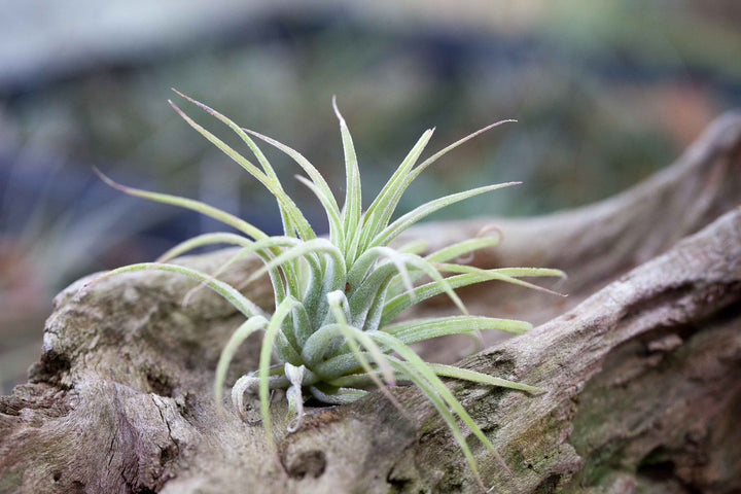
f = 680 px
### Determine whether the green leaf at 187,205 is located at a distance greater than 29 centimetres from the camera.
No.

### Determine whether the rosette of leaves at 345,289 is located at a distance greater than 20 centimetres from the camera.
No.

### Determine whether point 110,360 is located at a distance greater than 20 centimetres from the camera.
No.

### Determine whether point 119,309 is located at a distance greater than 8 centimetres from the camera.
Yes.

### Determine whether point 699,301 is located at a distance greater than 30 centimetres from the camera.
No.

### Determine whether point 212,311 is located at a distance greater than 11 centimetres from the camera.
Yes.

